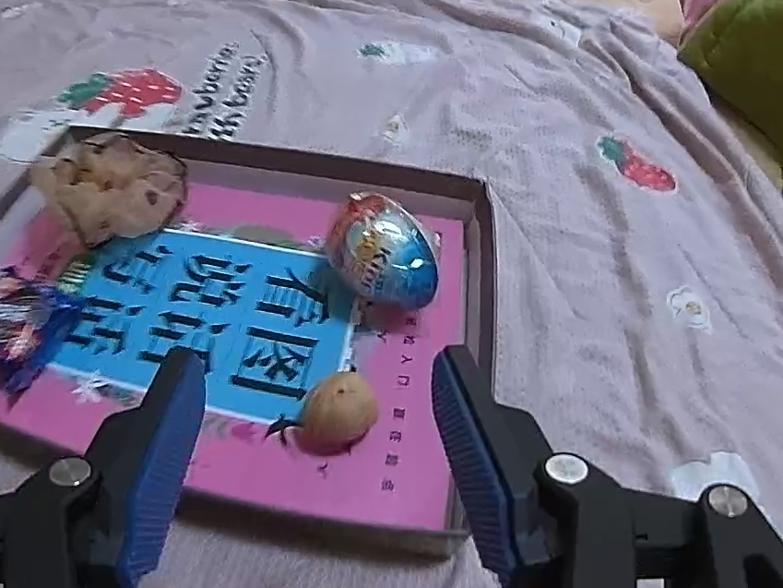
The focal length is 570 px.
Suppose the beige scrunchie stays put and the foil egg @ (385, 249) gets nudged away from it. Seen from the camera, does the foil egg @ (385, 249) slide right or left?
Right.
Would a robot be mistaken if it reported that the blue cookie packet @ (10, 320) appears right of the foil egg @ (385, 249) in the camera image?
Yes.
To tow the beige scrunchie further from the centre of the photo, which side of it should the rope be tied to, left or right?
Left.
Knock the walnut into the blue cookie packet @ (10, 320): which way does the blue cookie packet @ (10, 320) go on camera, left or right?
Left.
